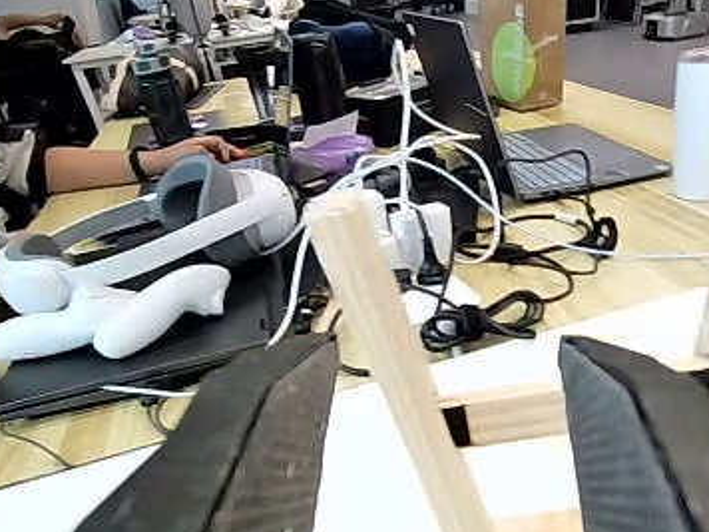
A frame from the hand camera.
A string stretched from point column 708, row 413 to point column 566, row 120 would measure 108.8 centimetres.
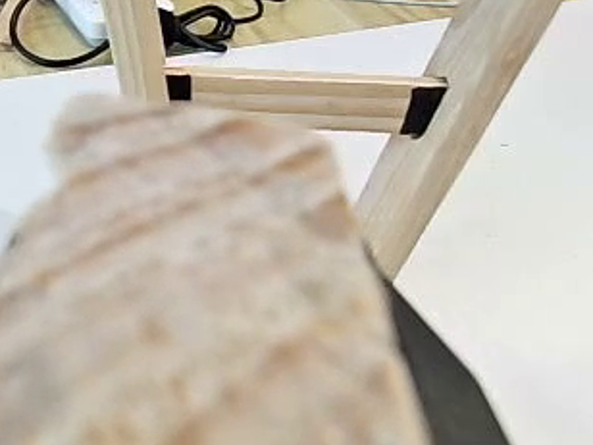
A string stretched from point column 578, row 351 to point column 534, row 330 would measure 2.3 centimetres.
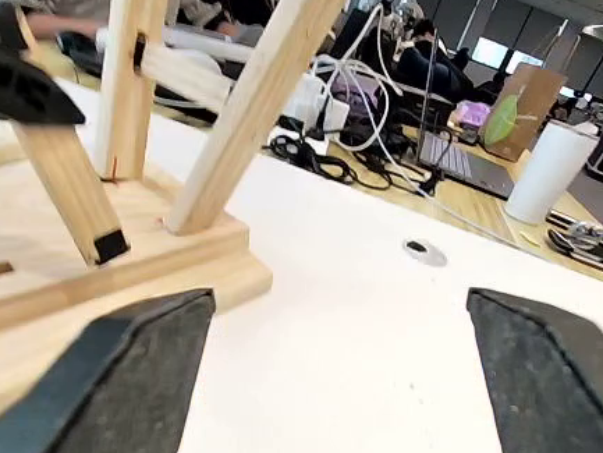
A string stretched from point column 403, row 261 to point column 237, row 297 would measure 20.8 centimetres.
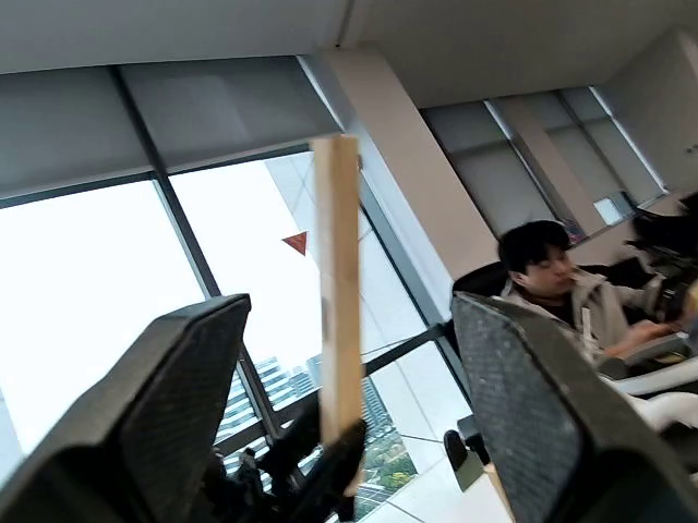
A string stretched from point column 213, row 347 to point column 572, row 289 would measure 124.4 centimetres.
